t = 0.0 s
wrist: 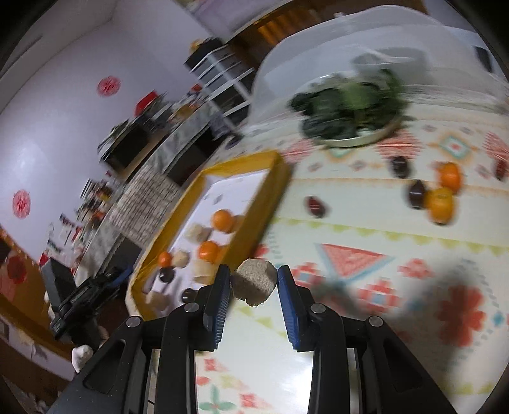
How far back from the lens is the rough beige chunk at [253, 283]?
10.9 centimetres.
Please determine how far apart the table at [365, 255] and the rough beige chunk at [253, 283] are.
11.5 centimetres.
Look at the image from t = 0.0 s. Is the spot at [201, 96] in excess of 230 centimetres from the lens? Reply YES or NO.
NO.
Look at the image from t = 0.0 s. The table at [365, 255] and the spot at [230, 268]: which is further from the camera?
The spot at [230, 268].
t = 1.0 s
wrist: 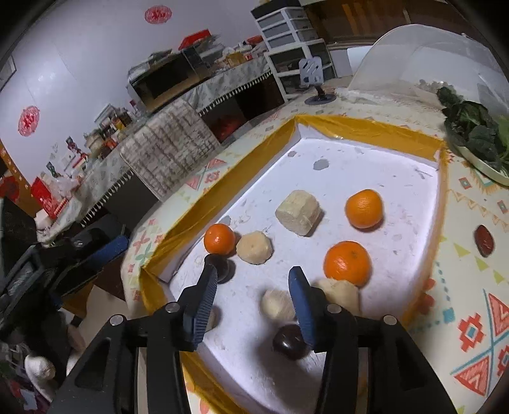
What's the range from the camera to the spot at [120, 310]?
130.4 centimetres.
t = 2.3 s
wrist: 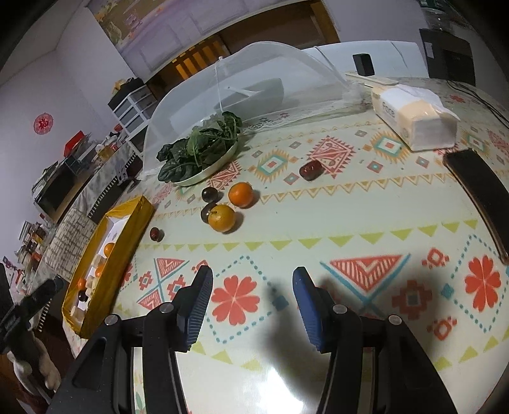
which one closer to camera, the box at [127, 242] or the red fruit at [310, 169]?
The red fruit.
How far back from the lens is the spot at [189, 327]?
7.0 centimetres.
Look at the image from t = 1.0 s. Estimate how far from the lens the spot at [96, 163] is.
87.6 centimetres.
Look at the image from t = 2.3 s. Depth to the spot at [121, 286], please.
27.3 centimetres.
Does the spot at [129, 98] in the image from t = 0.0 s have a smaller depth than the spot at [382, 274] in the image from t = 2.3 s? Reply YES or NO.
NO.
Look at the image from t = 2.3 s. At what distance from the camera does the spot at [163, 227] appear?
32.1 centimetres.
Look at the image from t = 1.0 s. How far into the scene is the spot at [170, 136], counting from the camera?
77.3 centimetres.
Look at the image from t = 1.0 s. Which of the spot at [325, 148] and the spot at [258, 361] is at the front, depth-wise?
The spot at [258, 361].
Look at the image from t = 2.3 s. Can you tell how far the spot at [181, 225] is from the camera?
29.7 centimetres.
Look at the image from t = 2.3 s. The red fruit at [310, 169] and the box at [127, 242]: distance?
32.9 centimetres.
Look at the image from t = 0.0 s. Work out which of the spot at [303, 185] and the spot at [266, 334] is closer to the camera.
The spot at [266, 334].
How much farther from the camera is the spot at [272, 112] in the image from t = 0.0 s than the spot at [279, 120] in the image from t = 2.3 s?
10.5 centimetres.
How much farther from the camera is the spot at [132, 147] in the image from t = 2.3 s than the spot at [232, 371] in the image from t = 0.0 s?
128.9 centimetres.
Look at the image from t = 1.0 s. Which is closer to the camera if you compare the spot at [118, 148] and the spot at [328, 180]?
The spot at [328, 180].
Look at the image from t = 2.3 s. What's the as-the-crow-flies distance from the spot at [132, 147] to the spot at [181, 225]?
164.1 centimetres.
